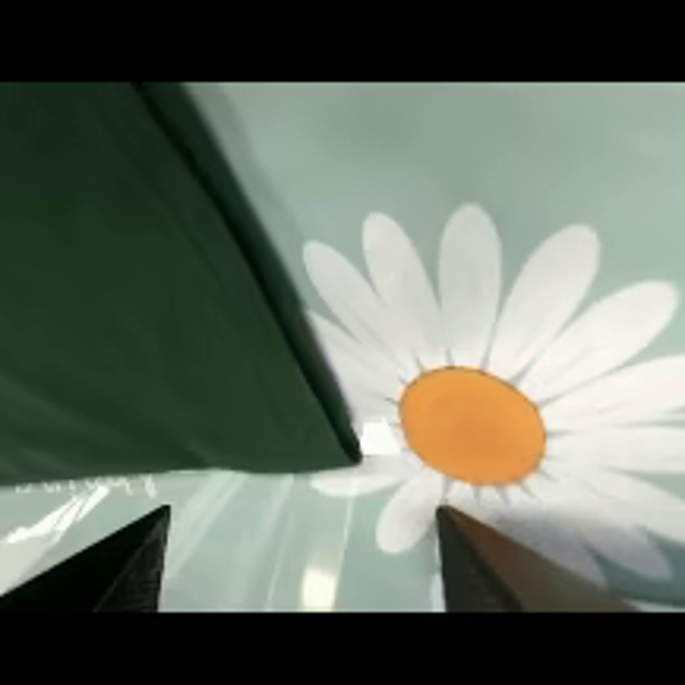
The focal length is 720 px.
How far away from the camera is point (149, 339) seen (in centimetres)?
22.6

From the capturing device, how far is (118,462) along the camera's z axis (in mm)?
273

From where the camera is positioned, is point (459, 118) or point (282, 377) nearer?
point (459, 118)

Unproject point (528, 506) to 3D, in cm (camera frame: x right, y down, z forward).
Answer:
(5.2, 4.6, 20.3)

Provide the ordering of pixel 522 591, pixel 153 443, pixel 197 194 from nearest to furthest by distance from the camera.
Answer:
pixel 522 591 < pixel 197 194 < pixel 153 443

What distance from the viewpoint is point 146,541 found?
166 millimetres

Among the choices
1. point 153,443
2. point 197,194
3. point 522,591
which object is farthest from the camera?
point 153,443

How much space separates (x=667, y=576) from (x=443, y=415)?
7.3 cm

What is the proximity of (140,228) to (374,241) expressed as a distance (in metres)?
0.07

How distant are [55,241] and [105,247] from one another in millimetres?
19

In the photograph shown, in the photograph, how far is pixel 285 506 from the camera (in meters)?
0.25

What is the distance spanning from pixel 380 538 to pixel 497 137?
136 millimetres

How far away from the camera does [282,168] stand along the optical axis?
17.6cm

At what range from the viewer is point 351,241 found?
0.18 m

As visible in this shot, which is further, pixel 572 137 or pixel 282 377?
pixel 282 377

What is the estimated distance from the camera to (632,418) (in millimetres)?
175

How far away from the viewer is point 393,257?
17.7 centimetres

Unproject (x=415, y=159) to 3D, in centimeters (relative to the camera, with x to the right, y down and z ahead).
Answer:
(1.6, -4.0, 16.2)

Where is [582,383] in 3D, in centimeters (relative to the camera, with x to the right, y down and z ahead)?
(5.7, 1.0, 17.6)

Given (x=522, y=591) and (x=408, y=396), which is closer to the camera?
(x=522, y=591)

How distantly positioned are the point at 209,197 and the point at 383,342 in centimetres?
5.9

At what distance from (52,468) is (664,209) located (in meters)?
0.25

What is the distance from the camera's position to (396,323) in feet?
0.61
